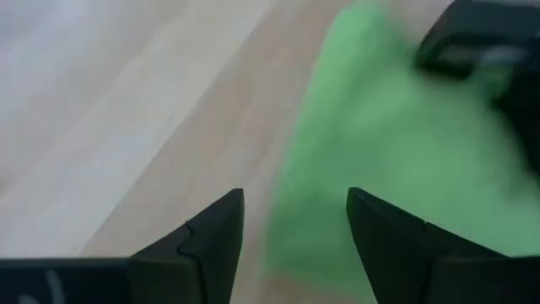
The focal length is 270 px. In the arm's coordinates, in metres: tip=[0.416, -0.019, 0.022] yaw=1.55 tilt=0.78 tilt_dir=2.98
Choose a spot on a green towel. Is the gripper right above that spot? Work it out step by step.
Green towel: at (402, 135)
Spot straight below the gripper: (286, 215)
Gap right in the picture ~ 0.063 m
Gap up in the picture ~ 0.043 m
Picture right, in the arm's axes = (cos(yaw), sin(yaw)) = (cos(1.55), sin(1.55)) = (0.021, 1.000)
Picture up, in the arm's axes = (-sin(yaw), cos(yaw)) = (-1.000, 0.021)
Move = gap right * picture right + gap up * picture up = 0.063 * (0.021, 1.000) + 0.043 * (-1.000, 0.021) = (-0.042, 0.064) m
Goal = tip + move = (0.416, -0.019) + (-0.042, 0.064) = (0.374, 0.045) m
Length of the move = sqrt((-0.042)**2 + 0.064**2) = 0.077 m
Lined up (within 0.02 m)? 0.077 >= 0.02, so no
